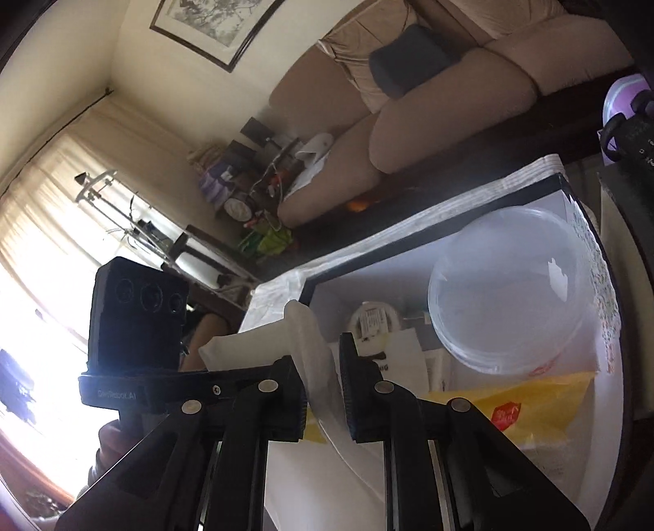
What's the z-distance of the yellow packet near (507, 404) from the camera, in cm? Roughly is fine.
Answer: It's about 12 cm away.
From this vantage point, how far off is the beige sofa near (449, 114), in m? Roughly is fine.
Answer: Looks like 0.57 m.
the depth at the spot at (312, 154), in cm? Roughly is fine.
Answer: Estimated at 122 cm.
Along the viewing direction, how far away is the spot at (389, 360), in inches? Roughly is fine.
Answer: Approximately 9 in.
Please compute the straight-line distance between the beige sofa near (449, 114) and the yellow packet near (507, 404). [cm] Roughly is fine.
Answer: I get 76 cm.
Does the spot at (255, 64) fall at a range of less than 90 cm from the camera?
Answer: No.
